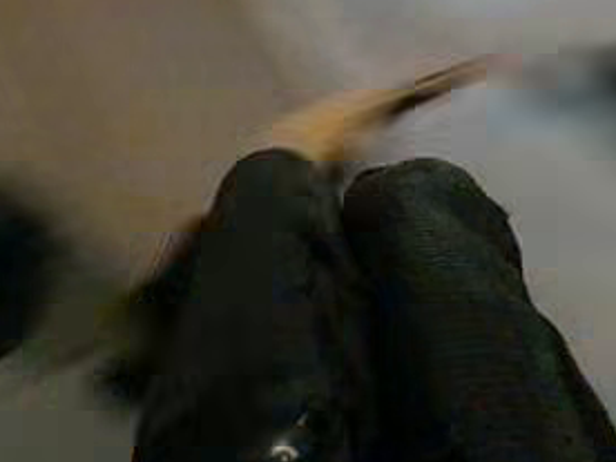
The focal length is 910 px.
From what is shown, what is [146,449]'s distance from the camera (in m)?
0.065

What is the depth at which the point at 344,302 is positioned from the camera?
0.071 meters

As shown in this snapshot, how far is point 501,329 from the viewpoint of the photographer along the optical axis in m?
0.068

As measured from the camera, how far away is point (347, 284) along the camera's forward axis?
0.073 m

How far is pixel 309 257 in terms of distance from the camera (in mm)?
72

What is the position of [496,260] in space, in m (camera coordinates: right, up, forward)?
(0.015, -0.002, 0.075)

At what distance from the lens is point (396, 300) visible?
7.1 centimetres

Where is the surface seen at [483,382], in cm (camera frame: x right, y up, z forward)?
(1.2, -1.0, 6.5)

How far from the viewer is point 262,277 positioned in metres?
0.069

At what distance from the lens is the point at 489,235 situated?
0.260ft

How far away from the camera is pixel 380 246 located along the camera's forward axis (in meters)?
0.076

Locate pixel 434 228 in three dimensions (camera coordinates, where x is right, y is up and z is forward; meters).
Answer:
(0.010, 0.000, 0.075)
